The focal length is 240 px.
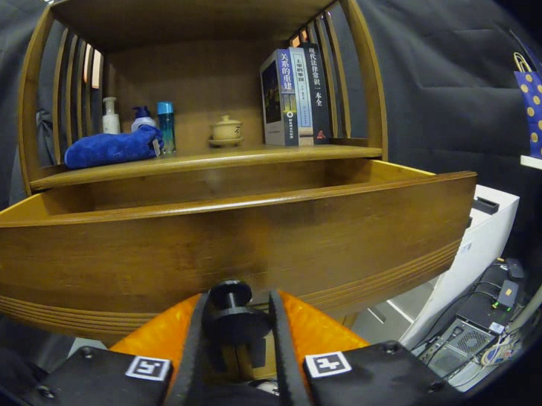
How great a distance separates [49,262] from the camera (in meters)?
0.111

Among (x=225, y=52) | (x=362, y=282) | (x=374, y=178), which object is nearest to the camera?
(x=362, y=282)

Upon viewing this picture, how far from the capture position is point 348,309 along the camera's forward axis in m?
0.189

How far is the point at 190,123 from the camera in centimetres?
63.1

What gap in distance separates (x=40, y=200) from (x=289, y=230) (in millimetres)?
354

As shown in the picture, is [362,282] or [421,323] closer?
[362,282]

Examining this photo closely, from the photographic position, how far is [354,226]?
0.165m

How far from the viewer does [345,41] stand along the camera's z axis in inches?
33.63

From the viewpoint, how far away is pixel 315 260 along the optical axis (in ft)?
0.538

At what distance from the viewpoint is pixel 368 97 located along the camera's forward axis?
1.215 feet

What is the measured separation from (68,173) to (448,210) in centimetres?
52.2

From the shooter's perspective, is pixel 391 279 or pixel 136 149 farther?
pixel 136 149

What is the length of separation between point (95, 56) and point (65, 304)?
28.46 inches

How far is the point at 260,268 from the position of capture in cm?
15.3

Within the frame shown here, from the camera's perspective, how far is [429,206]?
187 mm

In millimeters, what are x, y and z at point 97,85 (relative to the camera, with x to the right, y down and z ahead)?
(-471, -383, 477)

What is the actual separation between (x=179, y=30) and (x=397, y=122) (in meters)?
1.136

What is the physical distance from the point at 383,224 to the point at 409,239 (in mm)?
46

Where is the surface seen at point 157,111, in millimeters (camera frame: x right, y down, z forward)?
(-289, -278, 545)

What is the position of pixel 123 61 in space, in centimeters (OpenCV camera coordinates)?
(-42.2, -49.2, 50.6)

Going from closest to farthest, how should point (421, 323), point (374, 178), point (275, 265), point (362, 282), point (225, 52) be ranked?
point (275, 265) < point (362, 282) < point (374, 178) < point (421, 323) < point (225, 52)

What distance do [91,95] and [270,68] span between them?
46.4cm

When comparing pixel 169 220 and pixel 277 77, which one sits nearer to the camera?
pixel 169 220
